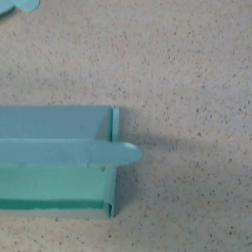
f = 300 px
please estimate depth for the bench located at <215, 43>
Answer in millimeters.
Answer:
Its depth is about 400 mm.
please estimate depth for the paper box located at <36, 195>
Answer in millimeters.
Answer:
Its depth is about 299 mm.
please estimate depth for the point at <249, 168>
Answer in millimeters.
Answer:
Its depth is about 302 mm.
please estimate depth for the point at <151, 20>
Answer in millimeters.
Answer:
Its depth is about 434 mm.
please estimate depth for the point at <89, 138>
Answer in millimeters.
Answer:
Its depth is about 218 mm.
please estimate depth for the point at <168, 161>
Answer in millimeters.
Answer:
Its depth is about 312 mm.
